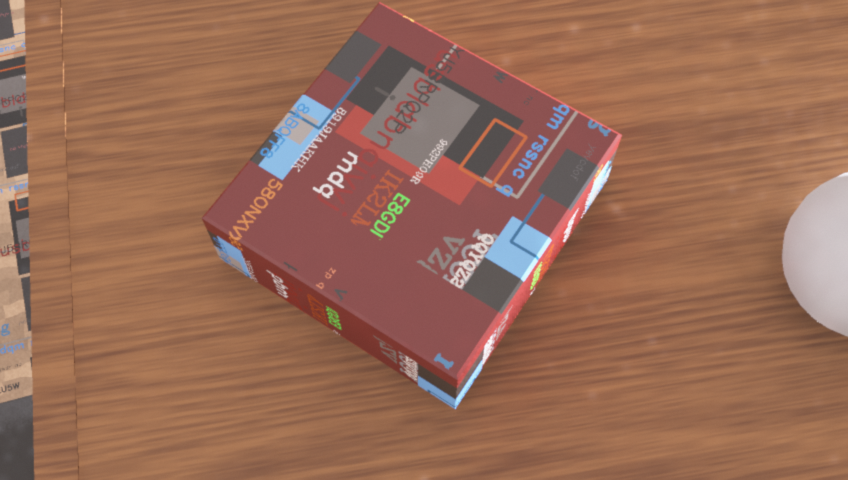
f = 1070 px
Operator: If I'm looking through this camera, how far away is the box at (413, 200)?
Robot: About 10.5 inches
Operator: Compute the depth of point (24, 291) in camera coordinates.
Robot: About 68.8 inches
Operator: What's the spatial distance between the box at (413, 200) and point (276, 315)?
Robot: About 2.0 inches
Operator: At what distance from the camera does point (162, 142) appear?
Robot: About 12.0 inches
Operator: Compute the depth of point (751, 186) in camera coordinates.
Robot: About 11.8 inches
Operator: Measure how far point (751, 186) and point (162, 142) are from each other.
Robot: About 6.6 inches
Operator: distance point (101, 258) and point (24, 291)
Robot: About 61.6 inches
